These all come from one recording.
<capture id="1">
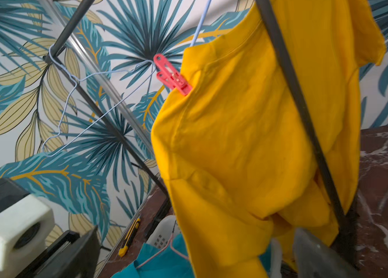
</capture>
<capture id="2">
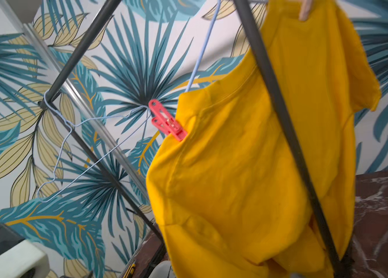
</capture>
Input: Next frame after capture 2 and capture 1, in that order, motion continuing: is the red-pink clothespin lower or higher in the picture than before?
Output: higher
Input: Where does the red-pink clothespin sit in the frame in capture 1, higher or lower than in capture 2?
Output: higher
